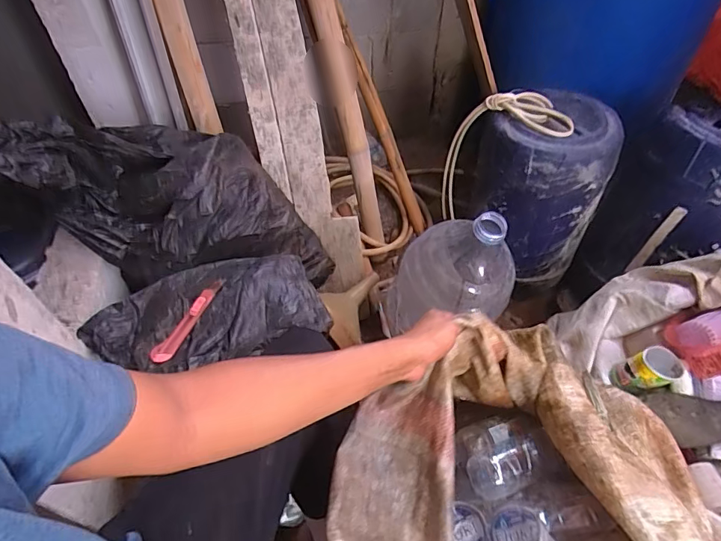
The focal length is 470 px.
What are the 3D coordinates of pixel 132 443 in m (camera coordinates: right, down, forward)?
(-0.166, 0.126, 0.339)

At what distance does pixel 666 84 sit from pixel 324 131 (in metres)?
1.202

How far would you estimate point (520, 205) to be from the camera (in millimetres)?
1096

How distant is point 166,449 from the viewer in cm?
36.5

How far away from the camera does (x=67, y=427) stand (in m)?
0.268

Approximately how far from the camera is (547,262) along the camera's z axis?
121.1 centimetres

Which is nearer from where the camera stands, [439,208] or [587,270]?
[587,270]

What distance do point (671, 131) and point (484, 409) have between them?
0.745 m

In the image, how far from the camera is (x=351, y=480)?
0.532 metres

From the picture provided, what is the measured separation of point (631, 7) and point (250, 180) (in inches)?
42.92

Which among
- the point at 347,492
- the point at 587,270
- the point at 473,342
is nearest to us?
the point at 347,492

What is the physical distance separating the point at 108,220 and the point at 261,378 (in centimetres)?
61.8

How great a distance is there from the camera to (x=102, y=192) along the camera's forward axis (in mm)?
874

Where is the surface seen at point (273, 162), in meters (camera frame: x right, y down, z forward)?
(-0.204, -0.253, 1.088)

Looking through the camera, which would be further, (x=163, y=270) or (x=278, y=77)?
(x=278, y=77)

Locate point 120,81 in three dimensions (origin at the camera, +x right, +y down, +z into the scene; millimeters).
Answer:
(-543, -429, 1053)

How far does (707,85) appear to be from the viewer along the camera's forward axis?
5.380 feet

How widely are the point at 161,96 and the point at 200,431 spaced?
3.016 ft

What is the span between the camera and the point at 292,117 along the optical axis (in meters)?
1.053

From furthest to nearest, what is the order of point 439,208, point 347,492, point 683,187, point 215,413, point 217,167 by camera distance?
point 439,208
point 683,187
point 217,167
point 347,492
point 215,413

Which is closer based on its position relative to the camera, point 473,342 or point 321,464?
point 473,342

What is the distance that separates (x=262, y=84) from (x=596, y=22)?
92.6 cm

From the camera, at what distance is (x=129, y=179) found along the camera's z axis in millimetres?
899
